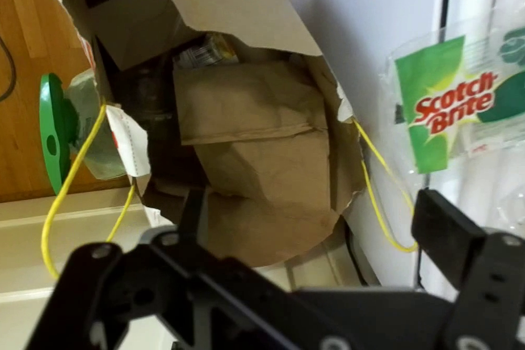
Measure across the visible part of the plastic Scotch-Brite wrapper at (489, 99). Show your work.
Real size: about 8.4 cm
Edges: (466, 21), (503, 147)
Size in the image = sqrt((503 - 466)^2 + (147 - 21)^2) = 131 px
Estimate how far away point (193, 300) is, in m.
0.096
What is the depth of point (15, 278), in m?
0.837
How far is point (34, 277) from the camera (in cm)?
83.1
